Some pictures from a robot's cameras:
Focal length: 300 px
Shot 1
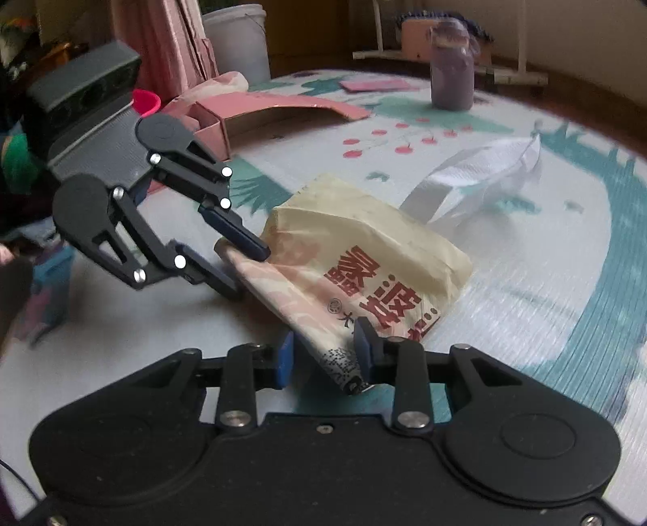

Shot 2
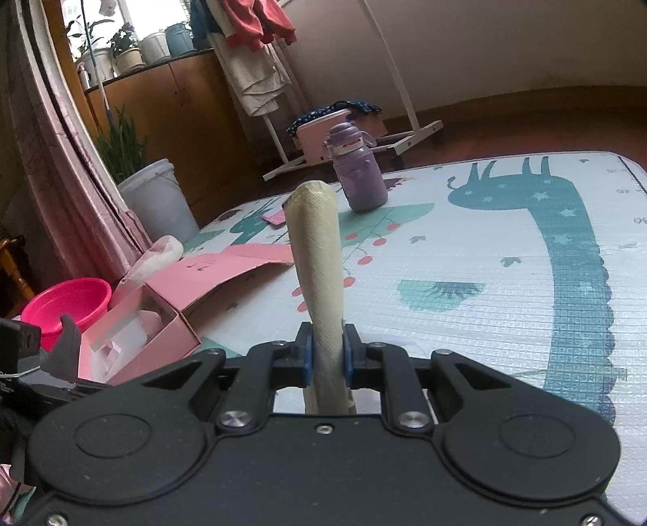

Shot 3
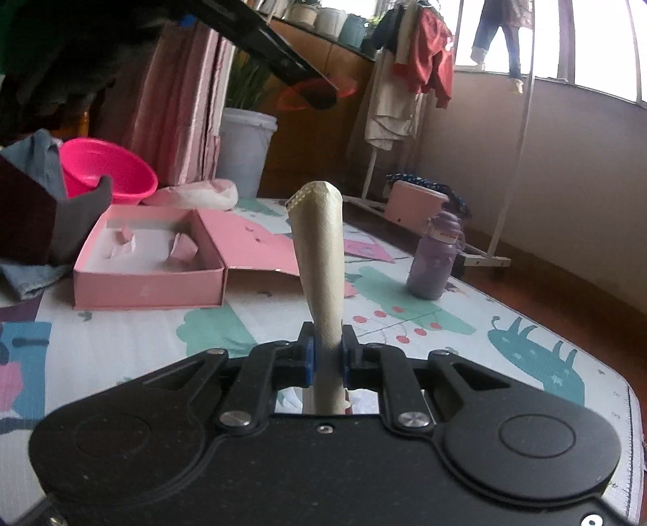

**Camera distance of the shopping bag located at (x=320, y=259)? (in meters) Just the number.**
0.113

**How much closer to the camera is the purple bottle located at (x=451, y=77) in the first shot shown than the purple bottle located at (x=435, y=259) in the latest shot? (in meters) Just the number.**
0.164

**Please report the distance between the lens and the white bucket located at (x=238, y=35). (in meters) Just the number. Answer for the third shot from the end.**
0.879

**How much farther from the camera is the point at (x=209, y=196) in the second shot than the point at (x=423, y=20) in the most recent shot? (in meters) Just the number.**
0.479

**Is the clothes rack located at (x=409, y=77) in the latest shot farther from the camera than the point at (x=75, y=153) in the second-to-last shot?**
Yes

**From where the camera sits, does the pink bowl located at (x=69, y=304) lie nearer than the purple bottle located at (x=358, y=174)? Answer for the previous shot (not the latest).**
No

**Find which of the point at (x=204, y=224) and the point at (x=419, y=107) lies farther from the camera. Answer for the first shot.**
point at (x=419, y=107)

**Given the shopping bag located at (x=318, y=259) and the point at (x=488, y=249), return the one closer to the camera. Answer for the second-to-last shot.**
shopping bag located at (x=318, y=259)

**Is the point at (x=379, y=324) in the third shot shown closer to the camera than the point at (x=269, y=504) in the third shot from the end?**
No

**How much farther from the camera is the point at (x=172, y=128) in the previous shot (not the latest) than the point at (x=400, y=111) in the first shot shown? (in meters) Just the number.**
0.859

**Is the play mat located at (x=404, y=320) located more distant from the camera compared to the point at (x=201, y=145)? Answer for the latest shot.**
No

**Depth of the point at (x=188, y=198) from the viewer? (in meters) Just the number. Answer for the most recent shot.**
0.822

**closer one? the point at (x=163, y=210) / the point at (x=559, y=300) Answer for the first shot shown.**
point at (x=559, y=300)

